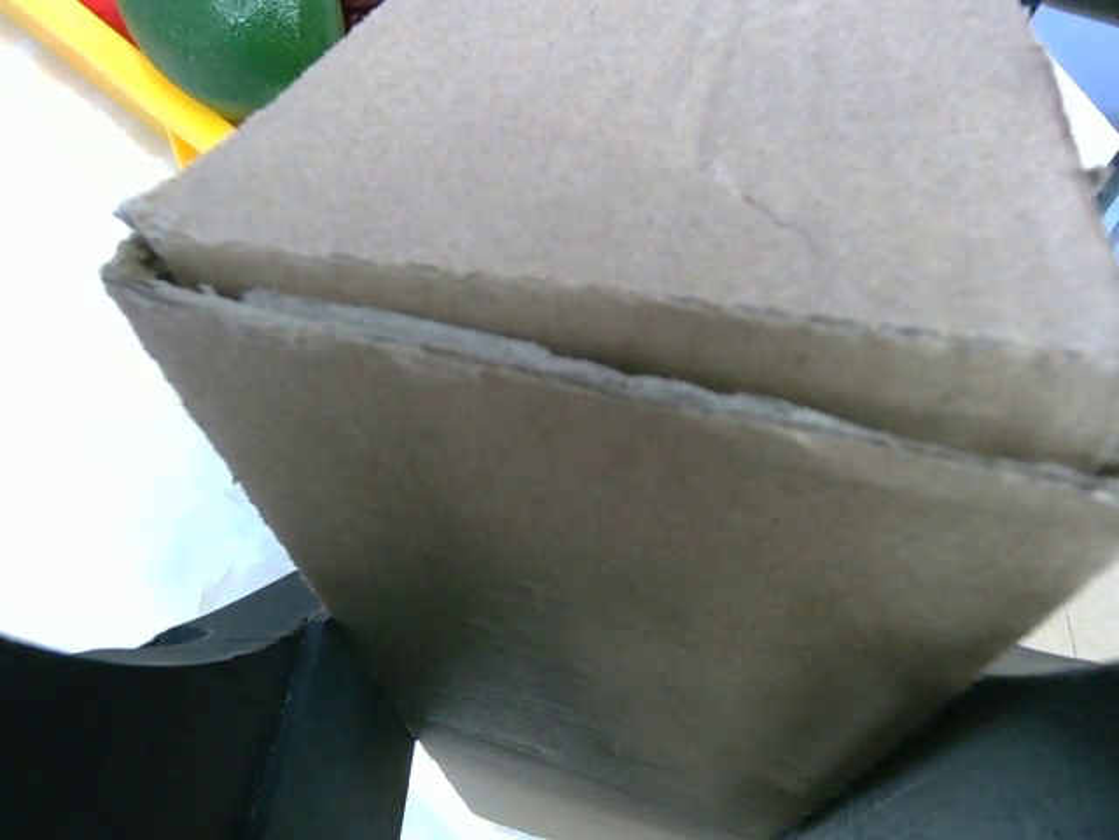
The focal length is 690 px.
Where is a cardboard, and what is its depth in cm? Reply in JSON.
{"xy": [647, 350], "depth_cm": 4.5}
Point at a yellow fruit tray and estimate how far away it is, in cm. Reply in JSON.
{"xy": [168, 105], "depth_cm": 23.3}
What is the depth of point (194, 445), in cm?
26.2
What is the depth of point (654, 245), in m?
0.046
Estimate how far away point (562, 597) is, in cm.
6.3
